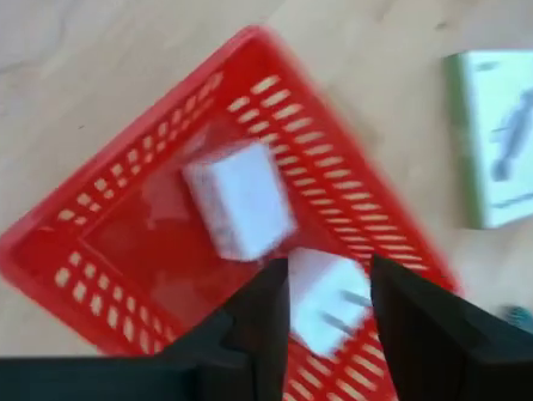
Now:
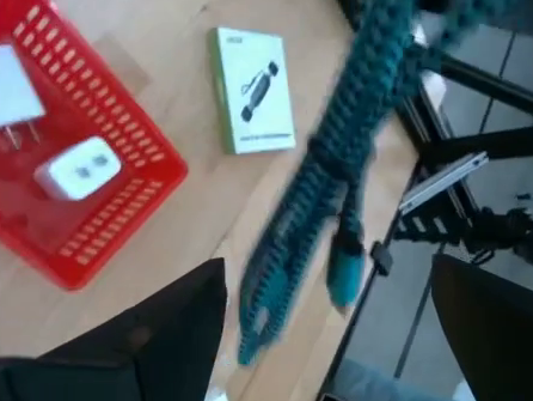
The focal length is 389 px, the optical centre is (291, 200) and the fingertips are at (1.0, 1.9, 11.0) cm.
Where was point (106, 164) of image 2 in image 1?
[354, 302]
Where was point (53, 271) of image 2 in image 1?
out of view
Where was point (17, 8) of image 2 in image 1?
[242, 83]
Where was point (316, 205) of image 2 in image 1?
out of view
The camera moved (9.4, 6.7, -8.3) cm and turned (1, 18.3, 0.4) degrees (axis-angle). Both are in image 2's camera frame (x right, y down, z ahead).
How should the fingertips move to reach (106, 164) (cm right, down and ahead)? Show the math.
Same point in image 1: (354, 302)
Lens distortion: small
Without the rotation = (354, 302) rotated by (-1, -18.3, -0.4) degrees = (229, 309)
Shift in y = 309 - 164 = 145 px
Pixels from centre = 309 - 200 = 109 px
Depth = (focal length * move down - pixels from centre * move ahead) / shift = (389 * 6.7 - 109 * (-8.3)) / 145 = (2606.3 - (-904.7)) / 145 = 3511 / 145 = 24.2 cm
Right of the camera = (x - centre x) * depth / focal length = (106 - 291) * 24.2 / 389 = -11.5 cm
Down from the camera = (y - centre y) * depth / focal length = (164 - 200) * 24.2 / 389 = -2.2 cm
From the fingertips = (right, down, depth) - fingertips = (-11.5, -2.2, 24.2) - (1.0, 1.9, 11.0) = (-12.5, -4.1, 13.2) cm
Between the fingers? no
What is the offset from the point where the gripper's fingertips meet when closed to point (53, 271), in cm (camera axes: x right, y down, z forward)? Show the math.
Same point in image 1: out of view, so can't triangulate
Depth by eye ≈ 21.8 cm
Right of the camera ≈ -13.5 cm
Down from the camera ≈ 4.0 cm
From the fingertips = (right, down, depth) - fingertips = (-13.5, 4.0, 21.8) - (1.0, 1.9, 11.0) = (-14.5, 2.1, 10.8) cm
Between the fingers? no
